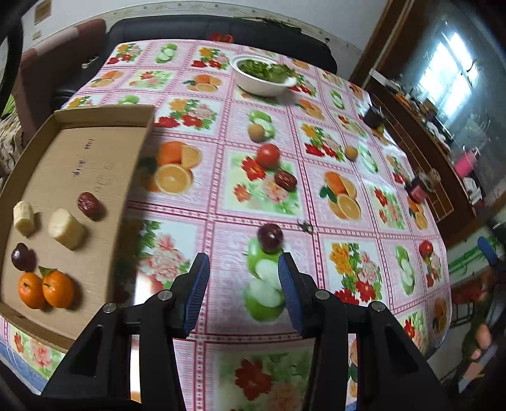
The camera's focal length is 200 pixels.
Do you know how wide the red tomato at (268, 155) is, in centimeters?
3.1 centimeters.

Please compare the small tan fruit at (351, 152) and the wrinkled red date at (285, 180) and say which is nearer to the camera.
The wrinkled red date.

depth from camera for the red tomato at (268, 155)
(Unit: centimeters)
24.3 centimeters.

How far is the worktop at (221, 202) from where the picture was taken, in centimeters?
21.7 centimeters.

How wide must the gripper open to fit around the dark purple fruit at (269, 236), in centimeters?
2.5 centimeters.

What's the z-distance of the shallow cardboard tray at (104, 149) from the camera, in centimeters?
20.9 centimeters.

